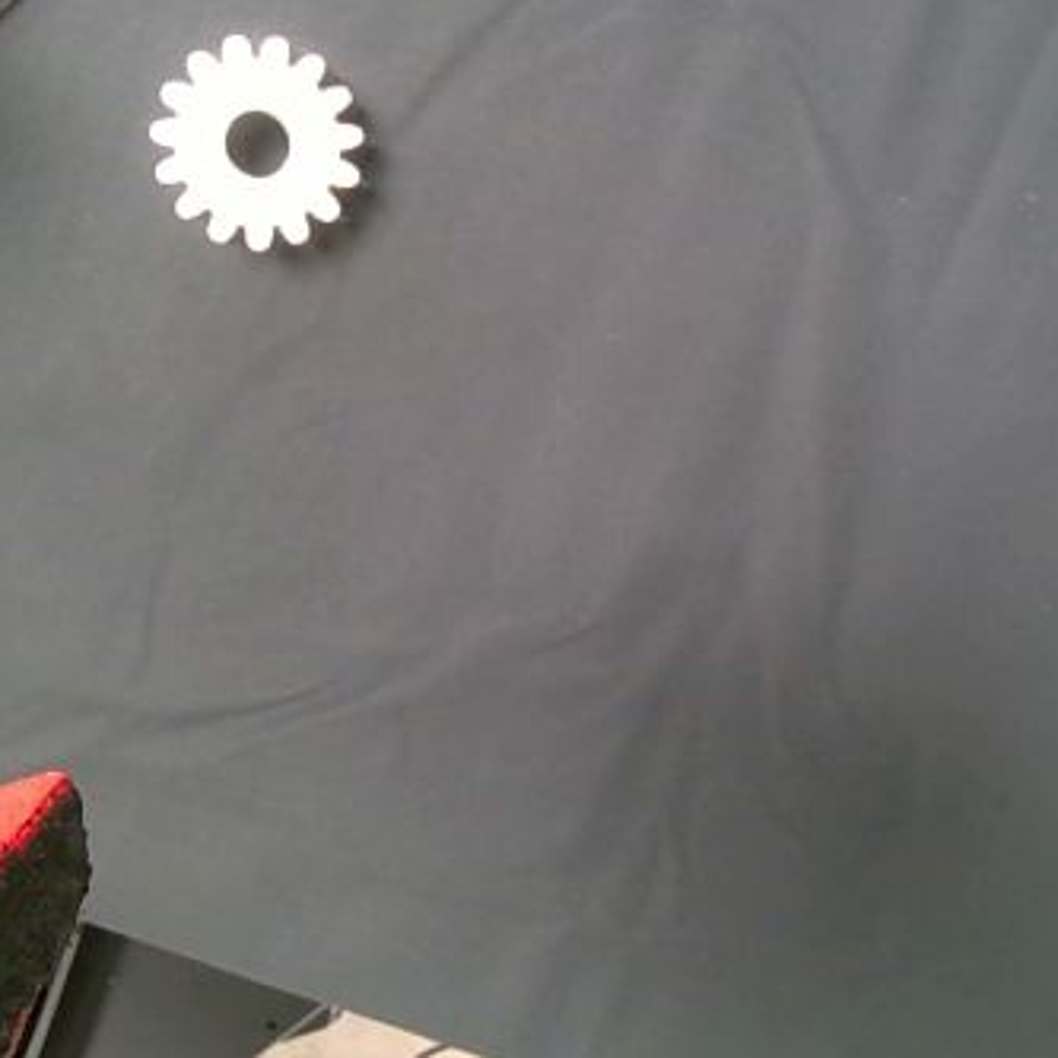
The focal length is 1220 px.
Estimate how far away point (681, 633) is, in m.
0.37
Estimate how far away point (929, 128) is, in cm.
34.5
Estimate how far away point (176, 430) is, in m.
0.34
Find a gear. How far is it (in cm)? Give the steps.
Location: (255, 138)
Edges: (157, 142), (363, 142)
Apparent size = 363 - 157 = 206 px
Physical size ≈ 5.2 cm
Depth = focal length × physical size / apparent size = 1220 × 5.2 / 206 = 30.8 cm
